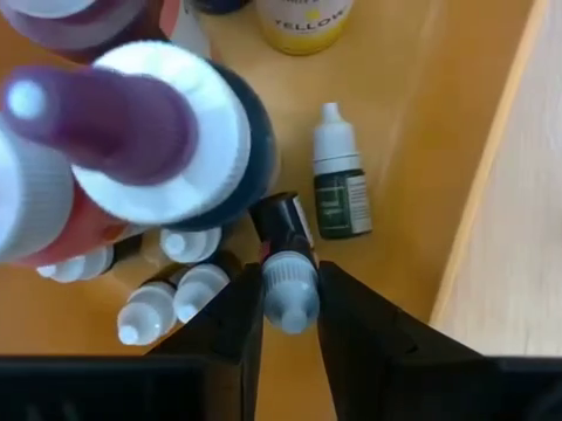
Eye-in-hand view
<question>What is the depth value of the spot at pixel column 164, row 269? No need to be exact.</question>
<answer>143 millimetres.</answer>
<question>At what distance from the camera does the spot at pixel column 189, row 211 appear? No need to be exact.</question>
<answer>57 millimetres.</answer>
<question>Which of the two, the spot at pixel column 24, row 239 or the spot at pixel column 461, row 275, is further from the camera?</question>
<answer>The spot at pixel column 461, row 275.</answer>
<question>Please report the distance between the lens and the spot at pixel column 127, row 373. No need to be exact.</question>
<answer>34 millimetres.</answer>
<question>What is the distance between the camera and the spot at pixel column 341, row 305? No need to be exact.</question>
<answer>80 millimetres.</answer>
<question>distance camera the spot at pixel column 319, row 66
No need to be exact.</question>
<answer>144 millimetres.</answer>
